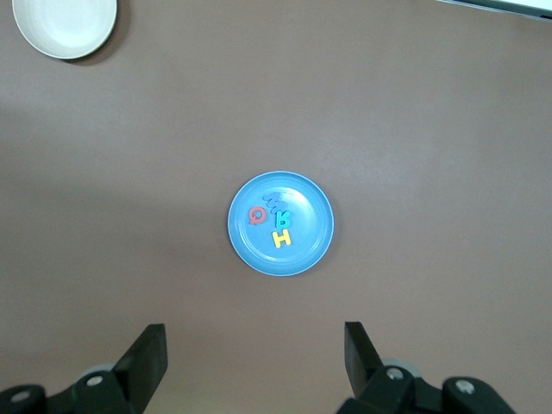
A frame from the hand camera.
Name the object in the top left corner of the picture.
A white plate or bowl

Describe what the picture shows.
A blue plate holding small colourful letters sits on a plain grey-brown surface, with part of a white dish at the top left and two black gripper parts at the bottom.

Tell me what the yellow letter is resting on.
The yellow letter is on the blue plate.

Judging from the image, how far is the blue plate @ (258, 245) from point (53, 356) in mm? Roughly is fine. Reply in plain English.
About 499 millimeters, straight-line.

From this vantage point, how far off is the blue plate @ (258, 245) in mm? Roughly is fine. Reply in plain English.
The camera is 644 millimeters from the blue plate @ (258, 245).

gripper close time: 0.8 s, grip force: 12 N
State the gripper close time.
0.8 s

